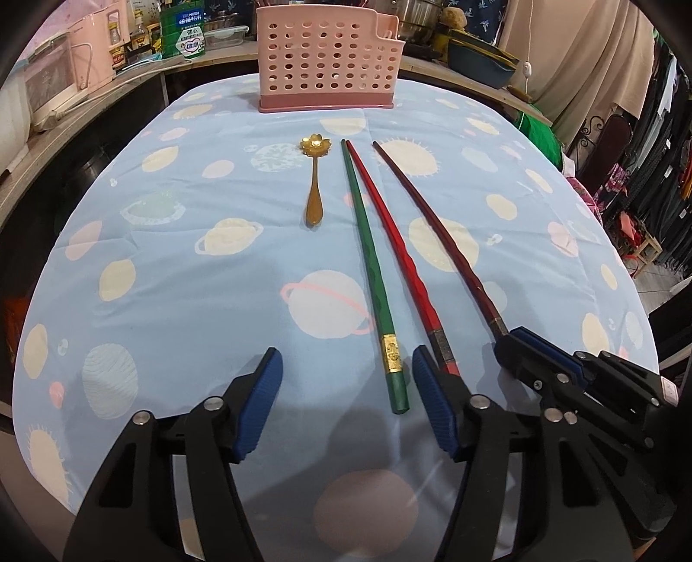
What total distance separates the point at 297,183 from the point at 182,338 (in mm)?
139

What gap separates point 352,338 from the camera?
5.24 inches

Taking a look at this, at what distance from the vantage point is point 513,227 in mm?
198

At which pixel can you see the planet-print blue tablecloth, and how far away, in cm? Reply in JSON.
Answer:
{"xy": [172, 268], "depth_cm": 14.3}

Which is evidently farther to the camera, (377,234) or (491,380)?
(377,234)

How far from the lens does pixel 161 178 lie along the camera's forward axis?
0.191 meters

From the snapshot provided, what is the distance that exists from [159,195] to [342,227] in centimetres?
16.2

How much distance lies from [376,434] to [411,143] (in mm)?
267

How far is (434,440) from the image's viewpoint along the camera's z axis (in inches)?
4.21

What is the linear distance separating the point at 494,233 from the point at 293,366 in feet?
0.591

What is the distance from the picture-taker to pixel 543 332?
0.475 feet

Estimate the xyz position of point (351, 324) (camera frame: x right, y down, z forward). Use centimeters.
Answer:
(0.3, 2.3, 13.7)

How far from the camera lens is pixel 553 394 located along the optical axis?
86mm

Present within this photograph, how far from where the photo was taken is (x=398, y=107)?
0.312 m

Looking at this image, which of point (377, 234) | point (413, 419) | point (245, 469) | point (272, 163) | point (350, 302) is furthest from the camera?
point (272, 163)

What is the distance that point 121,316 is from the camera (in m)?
0.120

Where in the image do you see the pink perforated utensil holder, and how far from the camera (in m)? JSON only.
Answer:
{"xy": [327, 56], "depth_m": 0.232}

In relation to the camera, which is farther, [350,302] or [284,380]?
[350,302]

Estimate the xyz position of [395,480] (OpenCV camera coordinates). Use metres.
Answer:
(0.022, 0.092, 0.095)
